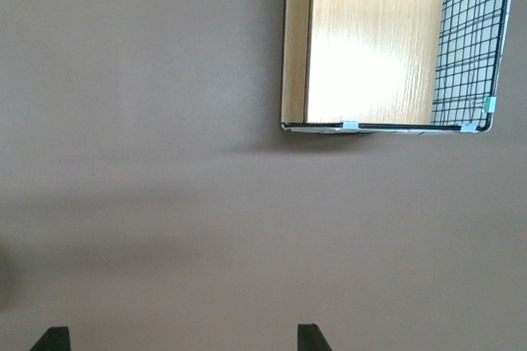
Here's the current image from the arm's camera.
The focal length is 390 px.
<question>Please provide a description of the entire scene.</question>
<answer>A plain, greyish-beige surface with soft shadows fills most of the view. At the upper right, a container with wood-like panels, a dark wire grid and small pale blue pieces along its rim is cut off by the top edge of the image. Two dark gripper tips are visible along the bottom edge, and nothing appears to be held between them.</answer>
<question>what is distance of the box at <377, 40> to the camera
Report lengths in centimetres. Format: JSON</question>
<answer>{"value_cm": 44.8}</answer>
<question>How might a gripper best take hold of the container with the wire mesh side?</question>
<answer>By its dark, thin rim.</answer>
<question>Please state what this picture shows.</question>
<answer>The picture shows an open container with wood-like and wire mesh surfaces, partly in view on a plain greyish surface.</answer>
